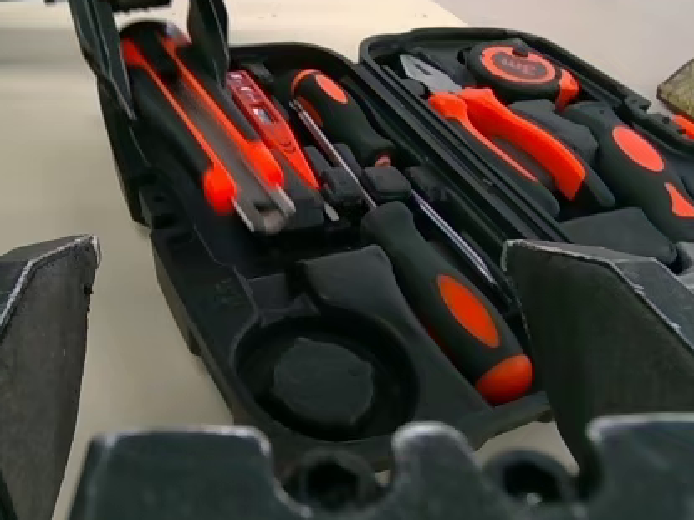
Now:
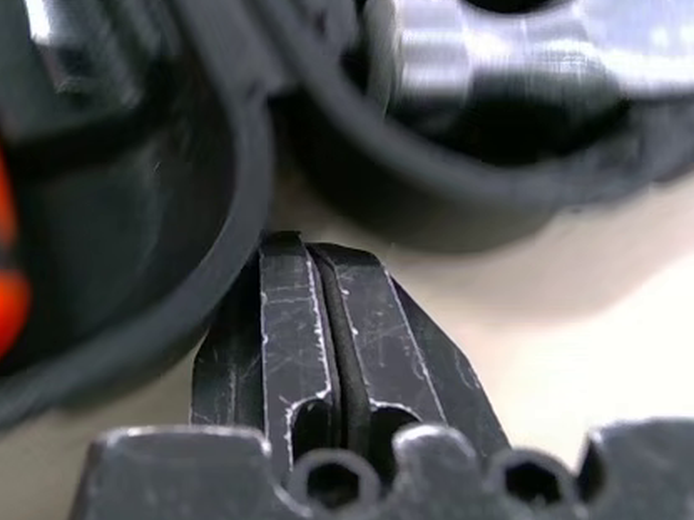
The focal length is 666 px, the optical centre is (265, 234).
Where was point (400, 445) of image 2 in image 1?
on the gripper
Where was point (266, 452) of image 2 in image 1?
on the gripper
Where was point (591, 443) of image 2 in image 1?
on the gripper
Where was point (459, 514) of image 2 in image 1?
on the gripper
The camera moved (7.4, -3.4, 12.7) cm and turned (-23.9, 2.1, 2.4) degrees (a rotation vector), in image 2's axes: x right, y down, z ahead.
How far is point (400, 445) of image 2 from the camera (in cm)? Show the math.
In image 1: it moves with the camera, so can't triangulate
Depth ≈ 5.1 cm
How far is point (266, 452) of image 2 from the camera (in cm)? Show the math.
In image 1: it moves with the camera, so can't triangulate
Depth ≈ 5.0 cm
